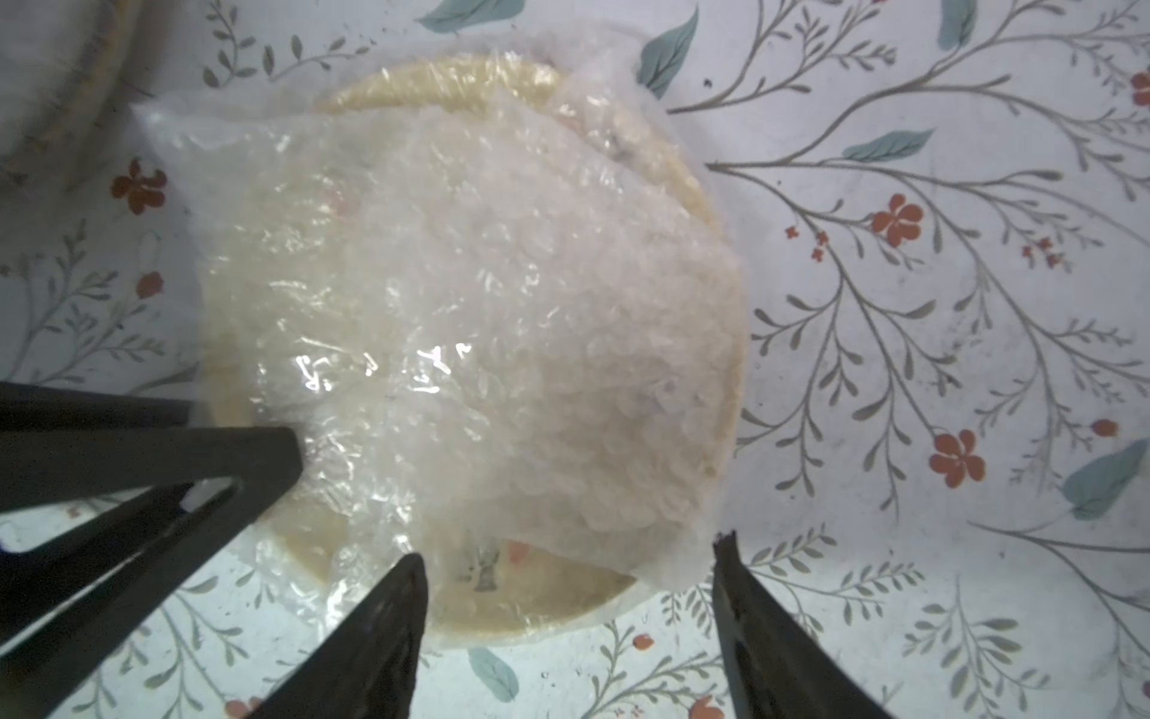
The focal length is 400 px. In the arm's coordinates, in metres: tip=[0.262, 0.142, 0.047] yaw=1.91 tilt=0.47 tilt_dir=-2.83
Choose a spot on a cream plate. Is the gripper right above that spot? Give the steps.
Cream plate: at (559, 606)
Where the gripper would land: (571, 530)
Offset right in the image ~ -0.004 m
Offset up in the image ~ -0.022 m
Image right, in the arm's axes = (cos(yaw), sin(yaw)) = (cos(1.91), sin(1.91)) = (-0.333, 0.943)
Image up, in the arm's axes = (-sin(yaw), cos(yaw)) = (-0.943, -0.333)
Move = offset right * image right + offset up * image up = -0.004 * (-0.333, 0.943) + (-0.022) * (-0.943, -0.333) = (0.022, 0.004) m
Target = tip + move = (0.262, 0.142) + (0.022, 0.004) = (0.284, 0.146) m
Length of the move = sqrt(0.022**2 + 0.004**2) = 0.022 m
Lined up (within 0.02 m)? 0.022 >= 0.02, so no
